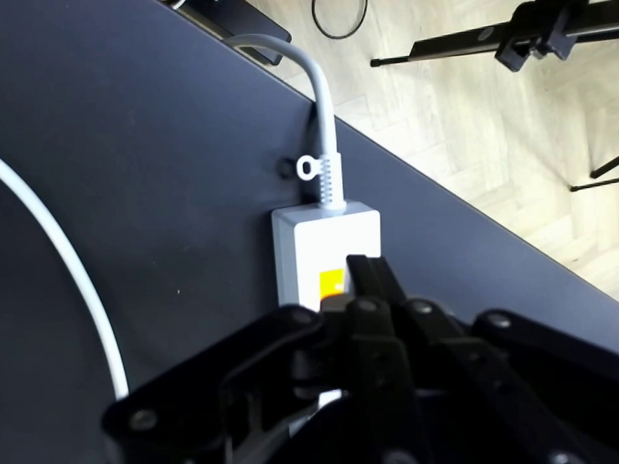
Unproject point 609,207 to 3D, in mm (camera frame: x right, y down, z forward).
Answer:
(937, -78, 1539)

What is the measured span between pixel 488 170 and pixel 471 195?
8.3 cm

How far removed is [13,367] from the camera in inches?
9.29

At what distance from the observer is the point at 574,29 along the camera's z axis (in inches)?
12.02

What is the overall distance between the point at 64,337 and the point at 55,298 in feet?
0.074

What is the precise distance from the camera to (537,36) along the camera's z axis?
0.314m

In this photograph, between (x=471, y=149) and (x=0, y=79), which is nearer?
(x=0, y=79)

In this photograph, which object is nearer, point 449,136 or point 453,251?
point 453,251

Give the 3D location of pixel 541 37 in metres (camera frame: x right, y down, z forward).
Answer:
(0.147, -0.124, 0.311)

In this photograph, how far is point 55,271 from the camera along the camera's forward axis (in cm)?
23.2

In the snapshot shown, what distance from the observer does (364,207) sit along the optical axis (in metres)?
0.262

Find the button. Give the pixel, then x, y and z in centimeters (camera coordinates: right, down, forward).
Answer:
(331,282), at (1.1, 2.7, 25.1)

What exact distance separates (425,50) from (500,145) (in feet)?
3.234

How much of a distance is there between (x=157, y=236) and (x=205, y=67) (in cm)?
9.1

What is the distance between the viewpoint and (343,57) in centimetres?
108.4

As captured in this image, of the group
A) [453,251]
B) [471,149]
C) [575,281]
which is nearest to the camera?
[453,251]

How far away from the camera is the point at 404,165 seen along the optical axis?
11.66 inches

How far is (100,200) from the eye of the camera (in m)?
0.232
